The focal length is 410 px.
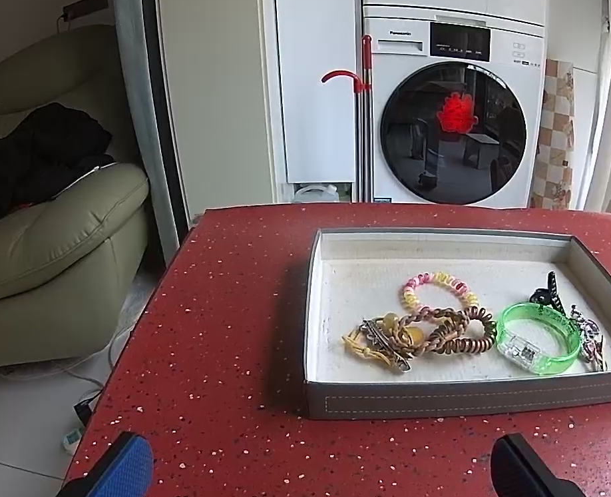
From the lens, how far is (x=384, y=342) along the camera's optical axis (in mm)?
298

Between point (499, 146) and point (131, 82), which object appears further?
point (499, 146)

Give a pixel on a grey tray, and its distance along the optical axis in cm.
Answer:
[484,398], 23.1 cm

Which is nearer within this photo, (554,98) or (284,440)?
(284,440)

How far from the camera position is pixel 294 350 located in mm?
315

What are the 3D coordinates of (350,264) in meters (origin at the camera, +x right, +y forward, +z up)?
(0.045, 0.415, -0.016)

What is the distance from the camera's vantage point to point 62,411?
3.039 ft

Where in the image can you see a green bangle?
(540, 339)

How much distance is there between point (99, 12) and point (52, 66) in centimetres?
54.5

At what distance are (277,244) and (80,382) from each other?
2.994ft

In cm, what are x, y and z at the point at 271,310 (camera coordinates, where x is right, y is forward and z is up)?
(-3.1, 36.4, -5.5)

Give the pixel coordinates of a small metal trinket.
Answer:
[590,339]

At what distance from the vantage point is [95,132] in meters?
1.161

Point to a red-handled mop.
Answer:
[361,129]

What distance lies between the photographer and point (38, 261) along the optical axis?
0.791 meters

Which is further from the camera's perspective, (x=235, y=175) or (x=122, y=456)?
(x=235, y=175)

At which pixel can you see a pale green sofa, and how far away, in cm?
[10,262], 79.0 cm

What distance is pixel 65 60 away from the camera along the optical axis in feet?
3.933

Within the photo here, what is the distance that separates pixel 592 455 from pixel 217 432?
25.6 cm

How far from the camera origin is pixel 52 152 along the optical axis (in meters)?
1.020

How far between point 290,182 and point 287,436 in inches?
48.20

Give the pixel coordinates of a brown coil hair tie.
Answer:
(456, 332)

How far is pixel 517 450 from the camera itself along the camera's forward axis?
0.267 feet
